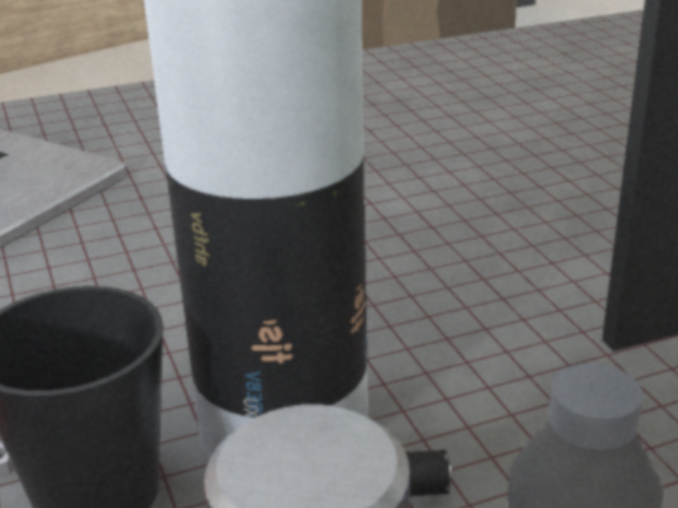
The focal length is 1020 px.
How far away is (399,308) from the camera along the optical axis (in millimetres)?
627

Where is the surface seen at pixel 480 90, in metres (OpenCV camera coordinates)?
(0.132, -0.152, 0.945)

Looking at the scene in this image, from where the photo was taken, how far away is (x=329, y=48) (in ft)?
1.31

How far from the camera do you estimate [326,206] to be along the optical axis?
43.1 centimetres

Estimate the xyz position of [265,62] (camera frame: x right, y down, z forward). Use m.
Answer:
(-0.028, -0.073, 0.390)

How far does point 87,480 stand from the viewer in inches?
17.54

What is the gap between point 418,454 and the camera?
1.570ft

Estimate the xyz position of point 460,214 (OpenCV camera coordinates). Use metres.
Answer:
(0.088, -0.029, 0.733)

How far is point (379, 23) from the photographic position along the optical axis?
61.25 inches

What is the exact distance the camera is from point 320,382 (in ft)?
1.55

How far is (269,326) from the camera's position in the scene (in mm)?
449

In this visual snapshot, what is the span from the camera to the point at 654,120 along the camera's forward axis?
0.34 m
